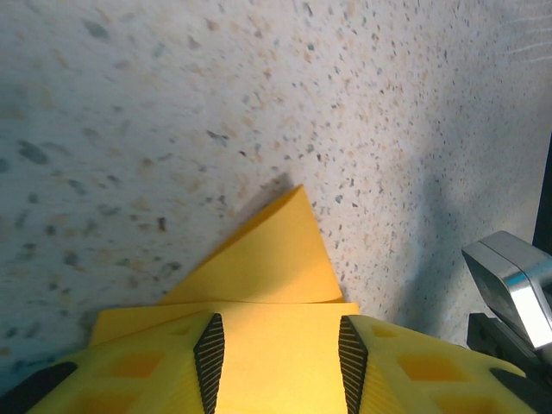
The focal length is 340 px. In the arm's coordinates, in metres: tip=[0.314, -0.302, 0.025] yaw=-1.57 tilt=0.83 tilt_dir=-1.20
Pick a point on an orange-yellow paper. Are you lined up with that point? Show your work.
Orange-yellow paper: pixel (280, 368)
Spot straight below the gripper: (245, 310)
Gap right in the picture ~ 0.016 m
Gap up in the picture ~ -0.029 m
Picture right, in the arm's axes = (cos(yaw), sin(yaw)) = (cos(-1.57), sin(-1.57)) = (0.001, -1.000)
Picture up, in the arm's axes = (-sin(yaw), cos(yaw)) = (1.000, 0.001)
Move = gap right * picture right + gap up * picture up = 0.016 * (0.001, -1.000) + (-0.029) * (1.000, 0.001) = (-0.029, -0.016) m
Goal = tip + move = (0.314, -0.302) + (-0.029, -0.016) = (0.285, -0.318) m
Distance to move = sqrt((-0.029)**2 + (-0.016)**2) = 0.033 m
Lined up (within 0.02 m)? 0.033 >= 0.02, so no
